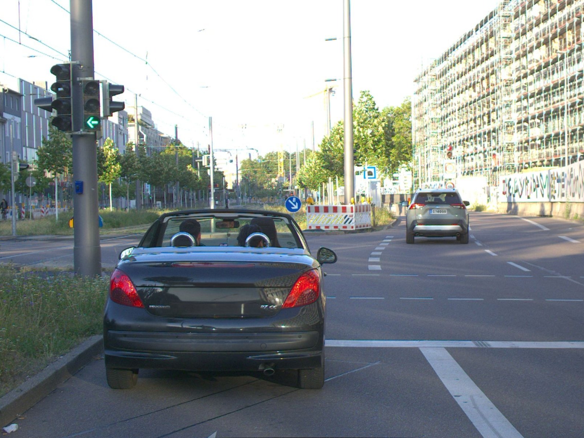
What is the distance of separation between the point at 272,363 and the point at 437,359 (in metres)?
2.84

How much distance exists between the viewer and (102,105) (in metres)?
19.8

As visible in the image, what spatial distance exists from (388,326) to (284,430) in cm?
628

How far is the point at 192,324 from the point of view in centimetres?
903

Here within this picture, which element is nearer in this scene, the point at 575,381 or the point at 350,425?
the point at 350,425

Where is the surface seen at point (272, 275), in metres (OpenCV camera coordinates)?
(-0.15, 0.41, 9.14)

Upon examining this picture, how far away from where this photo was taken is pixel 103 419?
331 inches

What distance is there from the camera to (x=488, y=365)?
435 inches

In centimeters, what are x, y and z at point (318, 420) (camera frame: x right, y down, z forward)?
(18, 133, 832)

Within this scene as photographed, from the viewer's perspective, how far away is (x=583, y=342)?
1278cm

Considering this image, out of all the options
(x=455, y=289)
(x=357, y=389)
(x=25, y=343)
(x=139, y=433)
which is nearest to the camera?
(x=139, y=433)

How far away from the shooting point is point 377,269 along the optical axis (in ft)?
80.0

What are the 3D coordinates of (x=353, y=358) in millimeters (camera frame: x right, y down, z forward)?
(555, 1260, 11349)

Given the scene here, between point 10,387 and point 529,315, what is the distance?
8150mm

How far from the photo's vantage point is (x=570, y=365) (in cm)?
1108

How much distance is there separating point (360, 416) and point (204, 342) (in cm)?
129

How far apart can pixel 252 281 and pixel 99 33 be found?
1179 centimetres

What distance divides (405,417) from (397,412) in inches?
9.2

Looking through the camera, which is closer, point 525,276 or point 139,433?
point 139,433

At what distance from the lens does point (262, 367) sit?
29.6 ft

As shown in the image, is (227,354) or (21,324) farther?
(21,324)

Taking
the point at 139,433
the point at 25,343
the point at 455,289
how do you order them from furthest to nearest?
the point at 455,289 > the point at 25,343 > the point at 139,433

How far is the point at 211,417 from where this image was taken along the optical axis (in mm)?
8527
